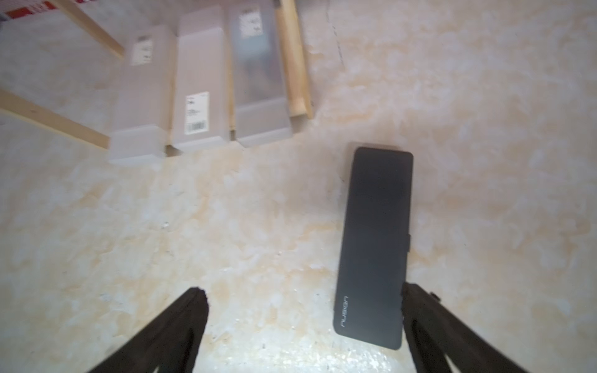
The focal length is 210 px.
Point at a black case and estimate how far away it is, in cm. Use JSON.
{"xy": [376, 238], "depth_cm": 23.1}
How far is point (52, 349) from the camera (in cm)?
28.3
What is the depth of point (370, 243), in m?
0.231
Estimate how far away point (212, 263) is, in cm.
28.0
